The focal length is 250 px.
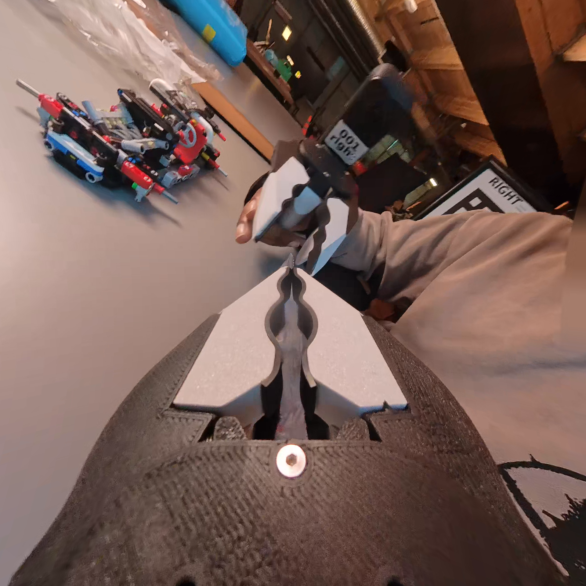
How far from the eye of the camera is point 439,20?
4.088 m

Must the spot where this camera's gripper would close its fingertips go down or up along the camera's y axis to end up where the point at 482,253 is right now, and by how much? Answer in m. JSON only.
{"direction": "up", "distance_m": 0.041}

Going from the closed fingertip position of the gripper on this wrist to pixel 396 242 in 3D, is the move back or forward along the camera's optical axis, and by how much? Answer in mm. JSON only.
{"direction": "forward", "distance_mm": 281}

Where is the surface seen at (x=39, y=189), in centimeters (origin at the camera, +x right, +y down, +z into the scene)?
(-17.4, -7.1, 16.9)

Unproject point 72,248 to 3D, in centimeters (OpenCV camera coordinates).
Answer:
(-14.5, -2.9, 16.1)

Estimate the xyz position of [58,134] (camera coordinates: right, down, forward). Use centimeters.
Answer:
(-17.3, -11.7, 18.1)

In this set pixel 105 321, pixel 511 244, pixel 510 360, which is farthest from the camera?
pixel 511 244

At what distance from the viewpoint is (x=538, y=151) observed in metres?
3.619

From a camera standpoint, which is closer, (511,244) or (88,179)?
(88,179)

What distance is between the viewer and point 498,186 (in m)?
0.650

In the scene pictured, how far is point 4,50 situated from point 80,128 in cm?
14.0

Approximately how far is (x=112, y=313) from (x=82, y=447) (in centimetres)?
7.4

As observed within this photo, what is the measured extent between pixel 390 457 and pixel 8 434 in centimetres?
14.6

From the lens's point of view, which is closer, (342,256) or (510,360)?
(510,360)

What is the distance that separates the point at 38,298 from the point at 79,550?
0.477ft

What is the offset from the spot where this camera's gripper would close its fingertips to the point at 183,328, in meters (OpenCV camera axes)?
(-0.082, 0.041, 0.032)

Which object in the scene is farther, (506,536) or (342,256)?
(342,256)

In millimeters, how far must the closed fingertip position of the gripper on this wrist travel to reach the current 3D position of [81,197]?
175

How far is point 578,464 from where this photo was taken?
19.5 cm

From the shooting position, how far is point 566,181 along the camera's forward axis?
377.4 centimetres

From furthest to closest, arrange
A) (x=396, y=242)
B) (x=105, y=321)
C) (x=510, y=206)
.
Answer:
(x=510, y=206)
(x=396, y=242)
(x=105, y=321)

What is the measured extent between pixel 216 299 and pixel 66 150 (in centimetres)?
15.7

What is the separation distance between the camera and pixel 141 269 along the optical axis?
0.189m

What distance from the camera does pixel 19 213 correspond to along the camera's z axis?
15.1 cm

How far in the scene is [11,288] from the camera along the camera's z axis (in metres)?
0.127

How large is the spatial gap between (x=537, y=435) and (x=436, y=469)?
0.858 feet

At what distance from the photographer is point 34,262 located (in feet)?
0.465
